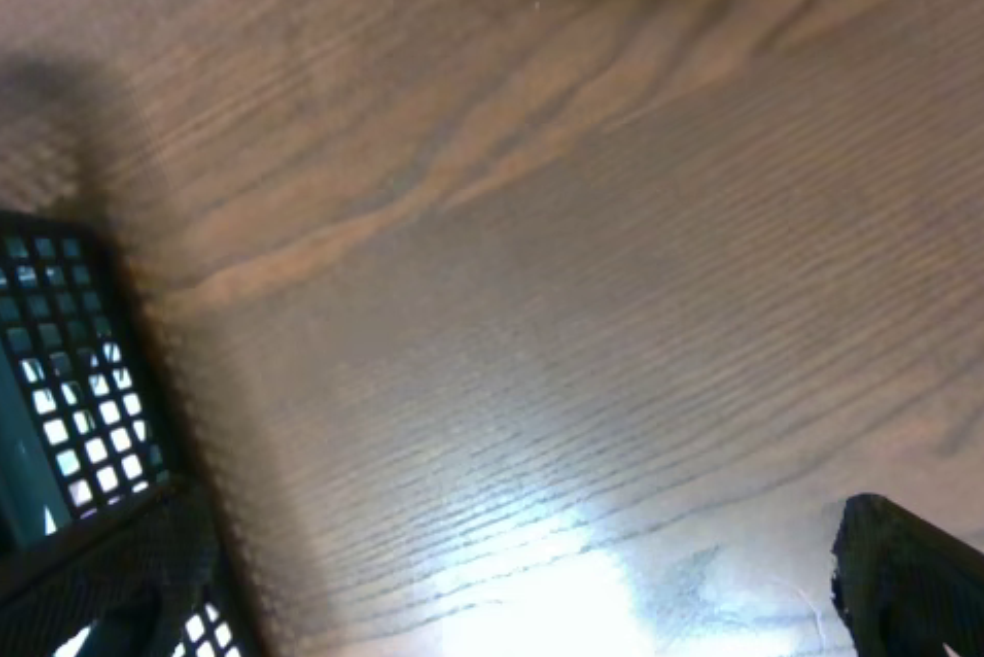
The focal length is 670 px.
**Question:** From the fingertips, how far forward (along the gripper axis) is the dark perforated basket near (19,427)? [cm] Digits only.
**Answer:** 11.8

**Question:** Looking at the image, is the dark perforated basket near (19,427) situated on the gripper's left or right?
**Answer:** left

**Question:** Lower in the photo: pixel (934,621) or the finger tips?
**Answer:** pixel (934,621)

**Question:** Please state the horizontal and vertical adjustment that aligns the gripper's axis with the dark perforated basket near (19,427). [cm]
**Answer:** 17.5 left and 6.7 down

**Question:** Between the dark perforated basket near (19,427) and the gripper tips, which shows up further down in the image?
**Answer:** the gripper tips

